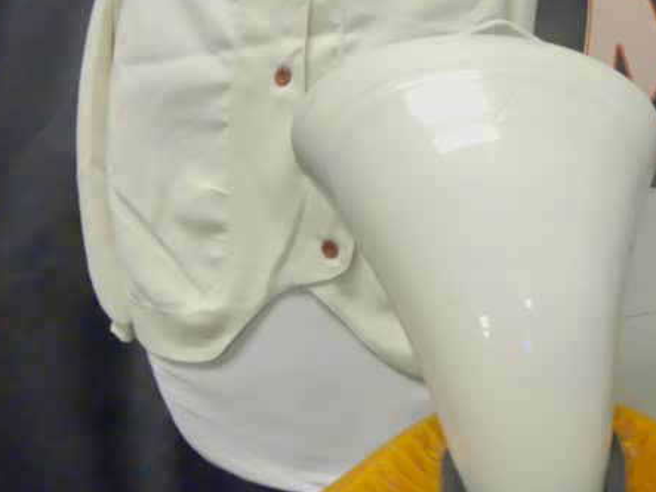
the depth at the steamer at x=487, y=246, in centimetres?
10.3 centimetres
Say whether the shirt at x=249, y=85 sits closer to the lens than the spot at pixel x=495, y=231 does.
No
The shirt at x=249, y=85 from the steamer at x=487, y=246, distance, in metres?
0.333 metres
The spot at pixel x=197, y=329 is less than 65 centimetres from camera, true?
Yes
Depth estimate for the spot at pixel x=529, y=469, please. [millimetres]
93 millimetres
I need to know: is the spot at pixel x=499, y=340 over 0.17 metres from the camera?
No
